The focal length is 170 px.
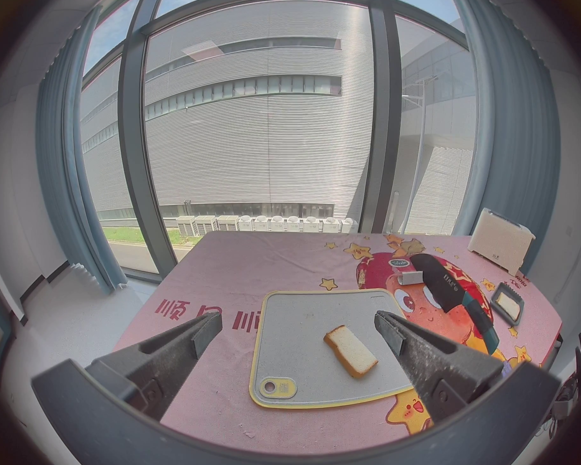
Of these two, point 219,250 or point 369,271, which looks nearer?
point 369,271

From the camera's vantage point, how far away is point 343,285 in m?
0.34

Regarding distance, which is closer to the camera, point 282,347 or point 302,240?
point 282,347

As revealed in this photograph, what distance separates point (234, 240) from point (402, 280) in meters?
0.47

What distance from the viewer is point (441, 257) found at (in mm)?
408

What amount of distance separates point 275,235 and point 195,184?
0.72m

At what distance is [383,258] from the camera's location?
419 mm

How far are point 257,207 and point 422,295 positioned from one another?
0.86m

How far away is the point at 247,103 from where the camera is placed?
0.69m

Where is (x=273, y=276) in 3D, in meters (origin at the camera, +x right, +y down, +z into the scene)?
(-0.039, 0.098, 0.362)

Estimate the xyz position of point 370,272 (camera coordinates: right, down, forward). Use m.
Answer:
(0.194, 0.096, 0.369)

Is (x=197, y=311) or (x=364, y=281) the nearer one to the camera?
(x=197, y=311)

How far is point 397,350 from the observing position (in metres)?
0.06

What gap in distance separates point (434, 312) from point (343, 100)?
2.928ft

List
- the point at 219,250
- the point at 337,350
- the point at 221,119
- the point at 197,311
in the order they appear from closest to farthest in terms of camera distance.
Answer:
1. the point at 337,350
2. the point at 197,311
3. the point at 219,250
4. the point at 221,119

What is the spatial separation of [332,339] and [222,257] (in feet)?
1.10

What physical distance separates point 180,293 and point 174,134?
967mm

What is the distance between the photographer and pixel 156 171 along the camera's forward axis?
0.89 m

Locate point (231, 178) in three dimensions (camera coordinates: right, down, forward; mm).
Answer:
(-330, -306, 878)

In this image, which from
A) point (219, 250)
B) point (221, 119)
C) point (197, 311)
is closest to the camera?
point (197, 311)

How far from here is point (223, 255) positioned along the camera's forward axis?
1.420 ft

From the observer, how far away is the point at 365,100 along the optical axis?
0.63m

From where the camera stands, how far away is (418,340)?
51mm
